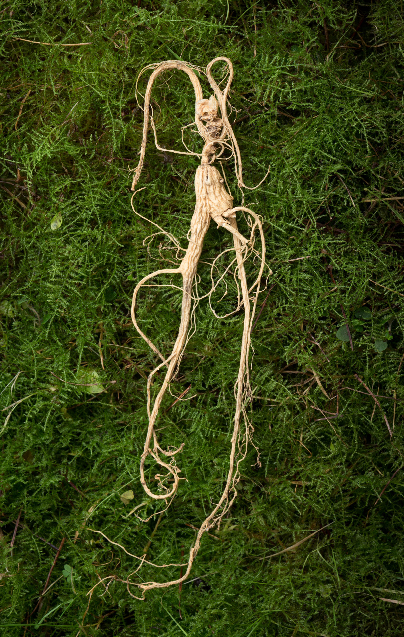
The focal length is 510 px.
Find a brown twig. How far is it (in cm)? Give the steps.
Pixel: (51, 42)
Edge pixels: (11, 40), (92, 43)
Size in the image = √((92 - 11)² + (43 - 40)²) = 81 px
Actual size ≈ 5.1 cm
Distance = focal length · actual size / size in the image = 510 · 5.1 / 81 = 32.1 cm
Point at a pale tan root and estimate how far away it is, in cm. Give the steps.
Pixel: (188, 267)
Edge pixels: (180, 581), (218, 57)
Size in the image = √((218 - 180)² + (581 - 57)²) = 525 px
Actual size ≈ 31.3 cm
Distance = focal length · actual size / size in the image = 510 · 31.3 / 525 = 30.4 cm
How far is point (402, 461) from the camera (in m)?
0.318
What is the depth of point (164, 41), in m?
0.316
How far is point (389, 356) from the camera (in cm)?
32.0
